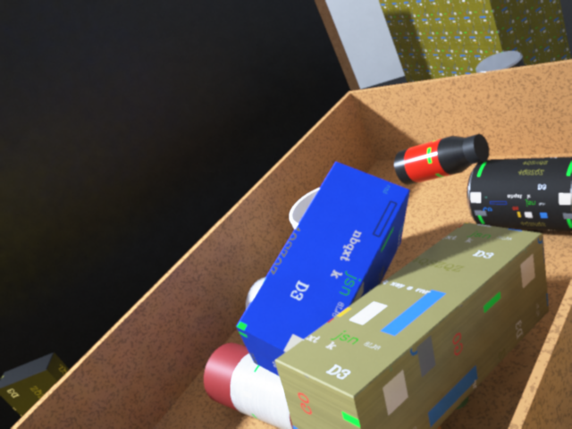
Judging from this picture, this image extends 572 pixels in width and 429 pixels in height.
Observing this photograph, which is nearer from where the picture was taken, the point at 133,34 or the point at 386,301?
the point at 386,301

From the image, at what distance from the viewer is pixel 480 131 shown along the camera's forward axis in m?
0.739

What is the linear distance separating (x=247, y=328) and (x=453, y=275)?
5.89 inches

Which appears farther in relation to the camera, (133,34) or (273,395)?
(133,34)

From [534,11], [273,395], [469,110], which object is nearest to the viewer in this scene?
[273,395]

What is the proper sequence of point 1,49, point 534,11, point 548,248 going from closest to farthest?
1. point 548,248
2. point 1,49
3. point 534,11

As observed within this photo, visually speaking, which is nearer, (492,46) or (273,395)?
(273,395)

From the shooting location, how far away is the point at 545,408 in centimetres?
33.1

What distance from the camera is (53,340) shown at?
3.434ft

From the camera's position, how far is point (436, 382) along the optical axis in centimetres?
35.9

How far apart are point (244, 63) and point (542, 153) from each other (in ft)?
1.915

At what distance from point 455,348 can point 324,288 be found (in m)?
0.098

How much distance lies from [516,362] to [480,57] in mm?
1626

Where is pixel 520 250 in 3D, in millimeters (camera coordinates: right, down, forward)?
(170, 26, 414)

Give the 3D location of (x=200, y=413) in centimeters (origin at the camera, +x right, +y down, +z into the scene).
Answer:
(-8.8, 20.6, 59.2)

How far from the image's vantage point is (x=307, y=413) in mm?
352

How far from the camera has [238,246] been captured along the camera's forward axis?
68.0 cm

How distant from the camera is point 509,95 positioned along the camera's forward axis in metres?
0.682

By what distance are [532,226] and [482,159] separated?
3.37 inches

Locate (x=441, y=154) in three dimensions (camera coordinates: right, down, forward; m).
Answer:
(0.169, -0.065, 0.620)

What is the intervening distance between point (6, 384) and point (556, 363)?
1.855ft

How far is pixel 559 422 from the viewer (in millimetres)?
348

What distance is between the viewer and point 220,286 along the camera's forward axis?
26.08 inches
